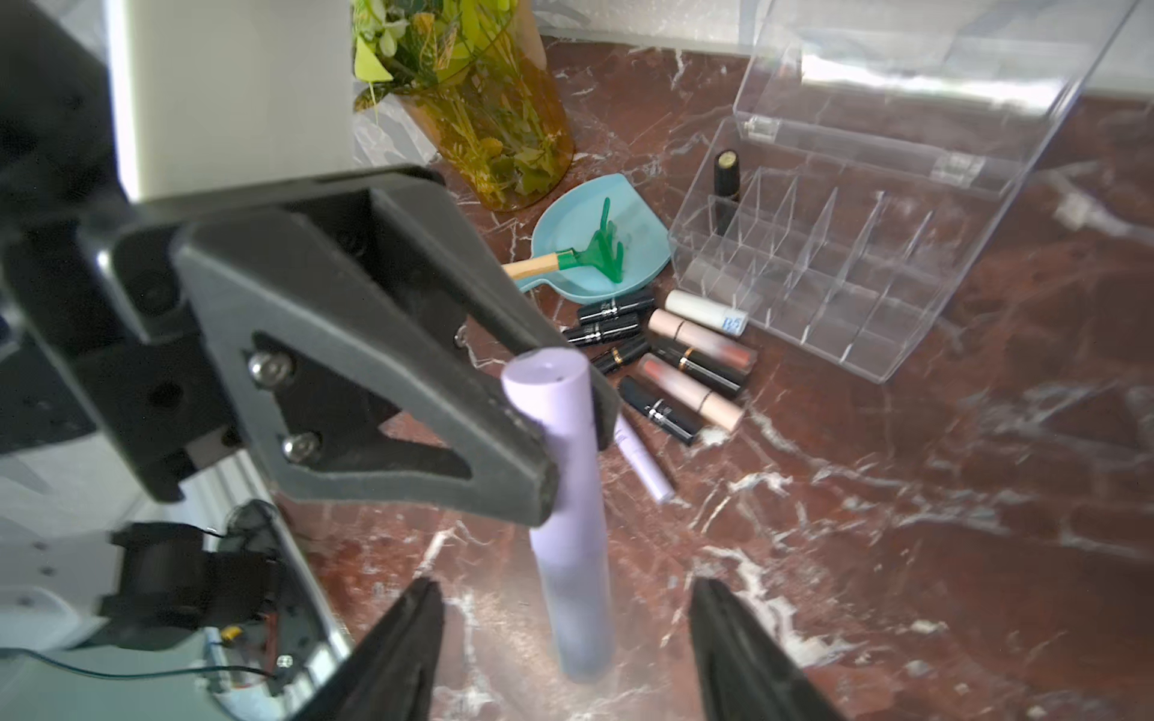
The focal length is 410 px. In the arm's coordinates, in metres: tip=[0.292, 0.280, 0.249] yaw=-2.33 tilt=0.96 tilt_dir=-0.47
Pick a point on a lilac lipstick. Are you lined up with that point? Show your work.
Lilac lipstick: at (577, 624)
Spot straight below the gripper: (565, 594)
Error right in the picture ~ 0.001 m
Error up in the picture ~ -0.006 m
Picture right, in the arm's axes = (cos(yaw), sin(yaw)) = (cos(-2.33), sin(-2.33)) = (-0.688, -0.725)
Picture up, in the arm's axes = (-sin(yaw), cos(yaw)) = (0.725, -0.688)
Move = error right * picture right + error up * picture up = 0.001 * (-0.688, -0.725) + (-0.006) * (0.725, -0.688) = (-0.005, 0.003) m
New position = tip + move = (0.292, 0.280) + (-0.005, 0.003) = (0.287, 0.283) m
Distance to move = sqrt((-0.005)**2 + 0.003**2) = 0.006 m
Lined up (within 0.02 m)? 0.006 < 0.02, so yes
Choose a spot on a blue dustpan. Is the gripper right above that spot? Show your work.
Blue dustpan: at (562, 230)
Spot straight below the gripper: (565, 594)
Error right in the picture ~ -0.098 m
Error up in the picture ~ 0.330 m
Picture right, in the arm's axes = (cos(yaw), sin(yaw)) = (cos(-2.33), sin(-2.33)) = (-0.688, -0.725)
Picture up, in the arm's axes = (-sin(yaw), cos(yaw)) = (0.725, -0.688)
Move = error right * picture right + error up * picture up = -0.098 * (-0.688, -0.725) + 0.330 * (0.725, -0.688) = (0.307, -0.156) m
New position = tip + move = (0.292, 0.280) + (0.307, -0.156) = (0.599, 0.124) m
Distance to move = sqrt(0.307**2 + (-0.156)**2) = 0.344 m
Lined up (within 0.02 m)? 0.344 >= 0.02, so no
